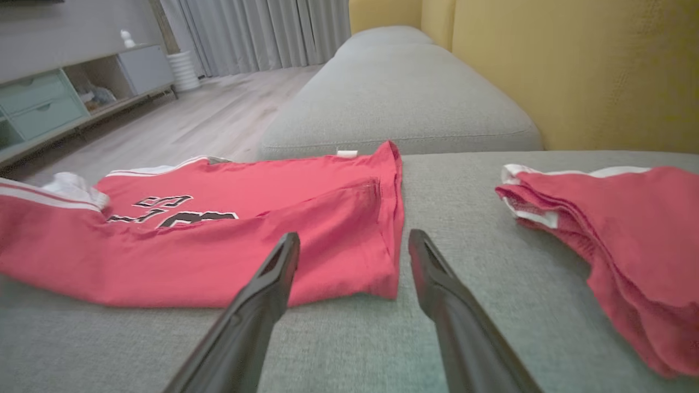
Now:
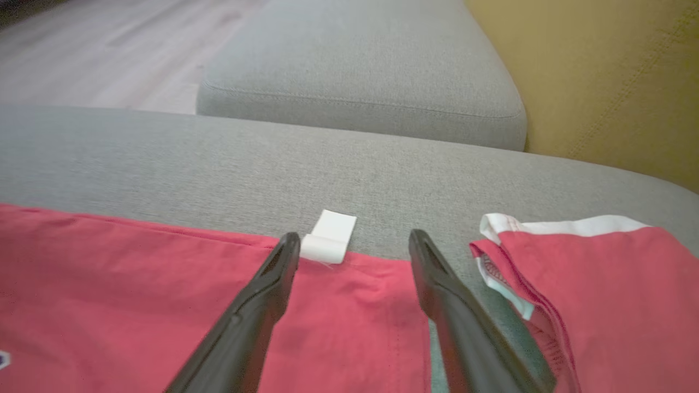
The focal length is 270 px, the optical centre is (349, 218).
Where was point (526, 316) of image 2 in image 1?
[554, 225]
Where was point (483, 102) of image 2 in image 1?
[494, 123]
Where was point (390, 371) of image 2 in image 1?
hidden
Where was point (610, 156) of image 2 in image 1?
[626, 145]
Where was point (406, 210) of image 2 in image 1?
[439, 190]
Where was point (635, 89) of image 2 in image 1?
[627, 82]
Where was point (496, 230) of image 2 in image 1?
[514, 173]
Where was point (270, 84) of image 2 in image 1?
[313, 138]
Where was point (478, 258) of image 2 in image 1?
[505, 198]
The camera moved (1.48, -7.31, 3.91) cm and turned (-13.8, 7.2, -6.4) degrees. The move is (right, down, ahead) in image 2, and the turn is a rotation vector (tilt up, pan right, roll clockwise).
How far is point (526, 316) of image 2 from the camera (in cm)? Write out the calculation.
In image 1: (554, 225)
Lens distortion: small
Corrected for the turn = (554, 225) rotated by (13.8, -7.2, 6.4) degrees = (509, 181)
Shift in y = 181 − 316 = -135 px
Pixels from centre = 181 − 218 = -37 px
Depth = (focal length × move down − pixels from centre × move ahead) / shift = (270 × (-7.31) − (-37) × 3.91) / (-135) = (-1973.7 − (-144.67)) / (-135) = -1829.03 / (-135) = 13.5 cm
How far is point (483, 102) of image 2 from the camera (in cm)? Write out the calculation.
In image 1: (494, 123)
Lens distortion: small
Corrected for the turn = (494, 123) rotated by (13.8, -7.2, 6.4) degrees = (480, 68)
Shift in y = 68 − 102 = -34 px
Pixels from centre = 68 − 218 = -150 px
Depth = (focal length × move down − pixels from centre × move ahead) / shift = (270 × (-7.31) − (-150) × 3.91) / (-34) = (-1973.7 − (-586.5)) / (-34) = -1387.2 / (-34) = 40.8 cm
